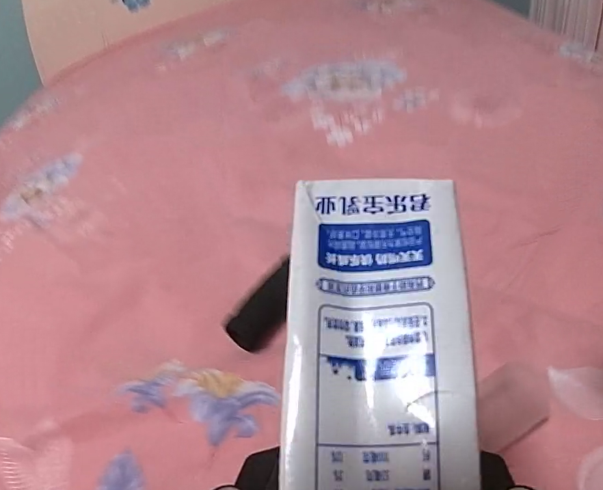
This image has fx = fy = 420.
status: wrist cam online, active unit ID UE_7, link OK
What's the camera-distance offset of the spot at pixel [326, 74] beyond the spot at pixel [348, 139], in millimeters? 204
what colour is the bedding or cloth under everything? It's pink with a floral pattern.
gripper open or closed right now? Open, jaws apart around the carton
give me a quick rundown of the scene A white and blue carton with upside-down Chinese text stands out at the bottom centre, over a pink floral cloth. A dark cylindrical object lies just left of it, and a pale, see-through-looking object is to its right. Dark gripper tips show at the bottom edge.
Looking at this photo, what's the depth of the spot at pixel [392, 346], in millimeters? 73
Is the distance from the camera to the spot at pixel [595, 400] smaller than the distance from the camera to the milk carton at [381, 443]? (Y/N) N
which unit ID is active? UE_7
